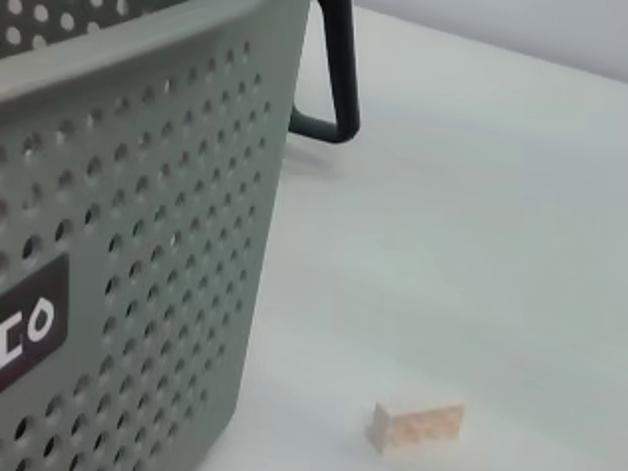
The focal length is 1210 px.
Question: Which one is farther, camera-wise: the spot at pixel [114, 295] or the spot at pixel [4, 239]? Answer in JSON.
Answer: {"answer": "spot at pixel [114, 295]"}

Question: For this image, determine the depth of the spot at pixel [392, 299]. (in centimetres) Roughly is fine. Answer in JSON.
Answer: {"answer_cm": 51}

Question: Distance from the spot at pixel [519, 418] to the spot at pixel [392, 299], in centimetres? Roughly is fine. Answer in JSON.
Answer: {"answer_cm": 9}

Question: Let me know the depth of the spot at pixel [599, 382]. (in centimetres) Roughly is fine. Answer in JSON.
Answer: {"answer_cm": 47}

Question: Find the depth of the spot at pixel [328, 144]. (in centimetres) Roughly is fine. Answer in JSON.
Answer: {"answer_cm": 66}

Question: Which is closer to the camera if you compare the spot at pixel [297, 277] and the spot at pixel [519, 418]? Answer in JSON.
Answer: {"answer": "spot at pixel [519, 418]"}

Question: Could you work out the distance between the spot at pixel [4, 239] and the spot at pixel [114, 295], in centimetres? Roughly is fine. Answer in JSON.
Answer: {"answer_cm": 5}

